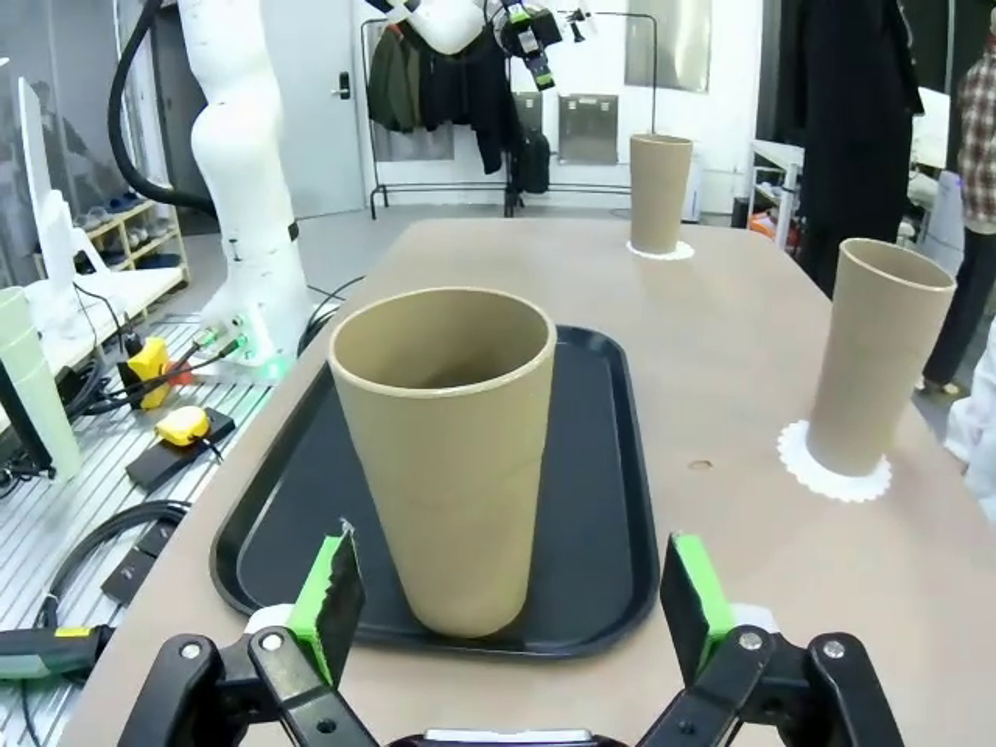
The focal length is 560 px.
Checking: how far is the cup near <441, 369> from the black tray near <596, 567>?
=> 5.7 in.
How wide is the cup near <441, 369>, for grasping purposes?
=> 2.9 in.
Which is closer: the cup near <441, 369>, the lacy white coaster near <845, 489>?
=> The cup.
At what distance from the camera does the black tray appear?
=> 12.1 in.
